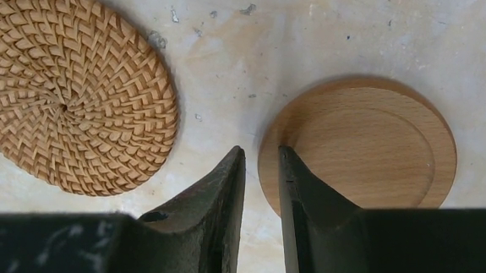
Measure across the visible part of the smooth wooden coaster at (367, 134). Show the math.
Actual size ≈ 8.4 cm
Opposite edges: (260, 148), (453, 140)
Size in the image = √((453 − 260)² + (148 − 140)²) = 193 px
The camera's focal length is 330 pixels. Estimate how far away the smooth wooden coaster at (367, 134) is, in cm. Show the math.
Distance = focal length × actual size / size in the image = 330 × 8.4 / 193 = 14.4 cm
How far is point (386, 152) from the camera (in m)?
0.15
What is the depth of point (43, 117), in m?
0.16
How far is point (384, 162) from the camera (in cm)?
15.0
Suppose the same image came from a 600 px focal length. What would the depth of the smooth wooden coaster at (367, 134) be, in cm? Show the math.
Distance = focal length × actual size / size in the image = 600 × 8.4 / 193 = 26.1 cm
